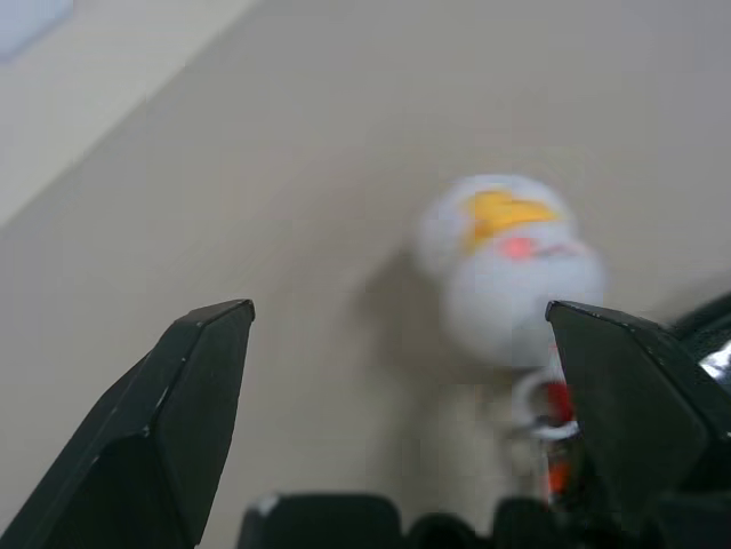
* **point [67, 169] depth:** 297 mm
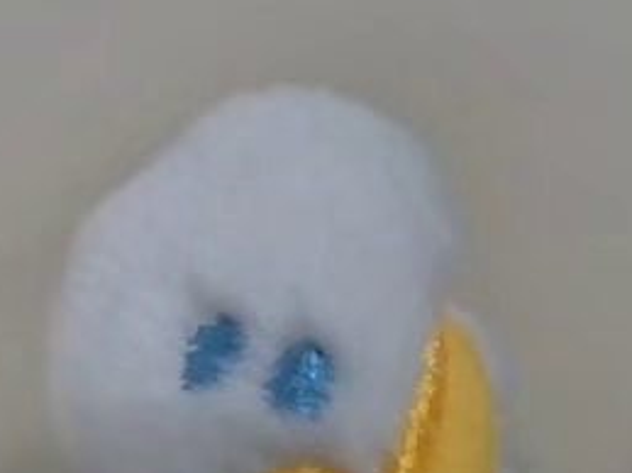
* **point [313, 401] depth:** 63 mm
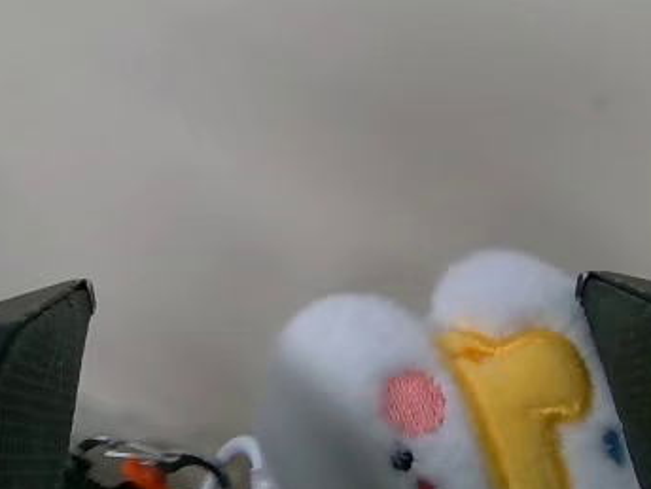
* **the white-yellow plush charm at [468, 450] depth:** 112 mm
